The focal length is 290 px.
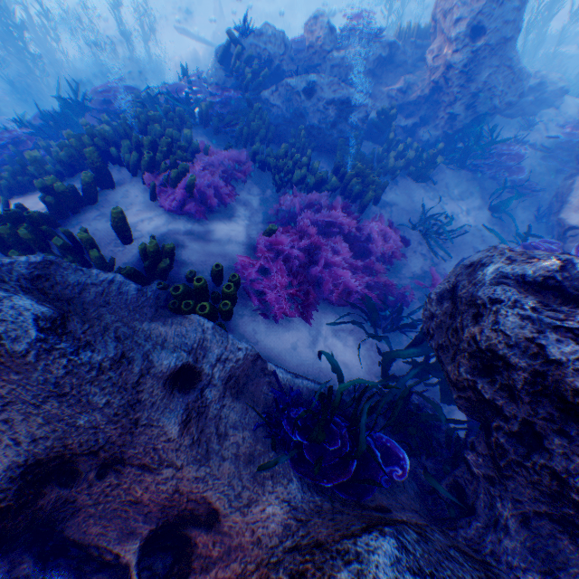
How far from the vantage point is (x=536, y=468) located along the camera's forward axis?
2.14 m

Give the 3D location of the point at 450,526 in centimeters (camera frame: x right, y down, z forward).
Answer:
(143, 209, 256)

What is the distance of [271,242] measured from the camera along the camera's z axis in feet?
16.1

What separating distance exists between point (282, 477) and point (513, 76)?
10835mm

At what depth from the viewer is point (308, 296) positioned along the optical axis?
4.78m

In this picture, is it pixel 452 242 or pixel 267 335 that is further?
pixel 452 242

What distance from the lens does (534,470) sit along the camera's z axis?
2152 millimetres

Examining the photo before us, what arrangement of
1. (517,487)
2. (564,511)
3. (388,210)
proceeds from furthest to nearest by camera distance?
1. (388,210)
2. (517,487)
3. (564,511)

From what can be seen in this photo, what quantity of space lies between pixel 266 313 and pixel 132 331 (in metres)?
1.96

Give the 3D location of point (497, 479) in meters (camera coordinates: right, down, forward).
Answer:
(1.80, 1.64, 2.51)

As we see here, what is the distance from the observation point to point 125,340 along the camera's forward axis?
2.67 m

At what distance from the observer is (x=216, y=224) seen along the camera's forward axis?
5234 mm

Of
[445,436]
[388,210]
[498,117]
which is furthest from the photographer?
[498,117]

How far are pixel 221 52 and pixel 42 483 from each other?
32.3ft

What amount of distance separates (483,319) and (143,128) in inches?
288

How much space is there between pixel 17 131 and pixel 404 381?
31.5 feet

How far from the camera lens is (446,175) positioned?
8305 mm

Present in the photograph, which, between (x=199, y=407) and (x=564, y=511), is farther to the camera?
(x=199, y=407)

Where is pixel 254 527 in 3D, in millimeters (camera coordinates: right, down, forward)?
(-290, 1985, 2410)

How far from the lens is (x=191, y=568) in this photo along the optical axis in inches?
96.5

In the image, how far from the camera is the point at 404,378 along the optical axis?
324 cm

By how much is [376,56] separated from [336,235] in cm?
707

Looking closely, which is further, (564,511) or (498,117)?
(498,117)
